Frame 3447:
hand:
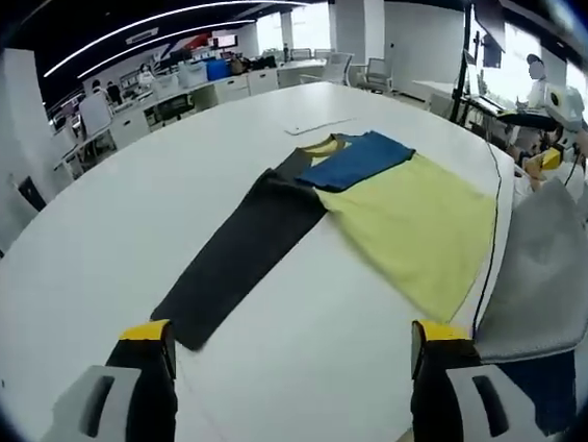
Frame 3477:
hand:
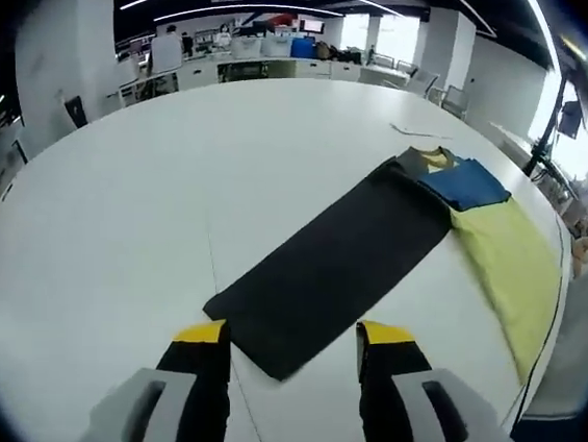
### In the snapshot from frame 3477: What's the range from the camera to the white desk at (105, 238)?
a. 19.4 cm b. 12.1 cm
a

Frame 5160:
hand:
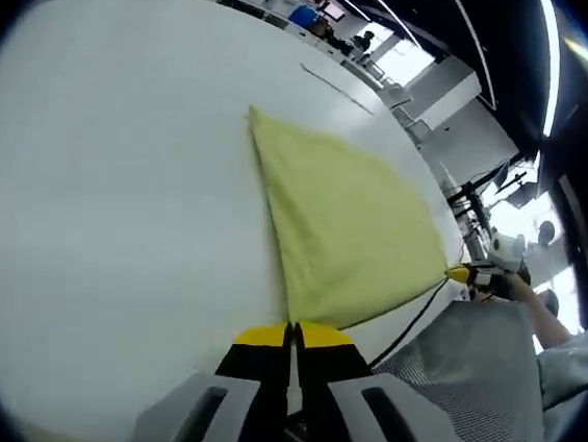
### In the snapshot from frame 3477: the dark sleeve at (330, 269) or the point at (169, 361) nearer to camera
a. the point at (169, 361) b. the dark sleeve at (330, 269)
a

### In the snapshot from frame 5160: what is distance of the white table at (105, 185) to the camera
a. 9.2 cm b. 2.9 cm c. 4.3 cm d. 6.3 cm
a

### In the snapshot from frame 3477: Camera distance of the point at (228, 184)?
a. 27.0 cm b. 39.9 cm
a

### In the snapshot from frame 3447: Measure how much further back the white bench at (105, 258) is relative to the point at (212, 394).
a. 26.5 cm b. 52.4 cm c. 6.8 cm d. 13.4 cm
d

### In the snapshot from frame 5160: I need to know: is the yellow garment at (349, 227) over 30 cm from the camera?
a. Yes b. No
b

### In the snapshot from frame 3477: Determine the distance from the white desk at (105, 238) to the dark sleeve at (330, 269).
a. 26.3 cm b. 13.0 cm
a

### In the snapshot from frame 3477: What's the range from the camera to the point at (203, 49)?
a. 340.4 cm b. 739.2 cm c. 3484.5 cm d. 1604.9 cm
a

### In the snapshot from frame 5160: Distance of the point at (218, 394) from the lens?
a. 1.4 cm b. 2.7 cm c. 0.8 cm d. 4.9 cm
d

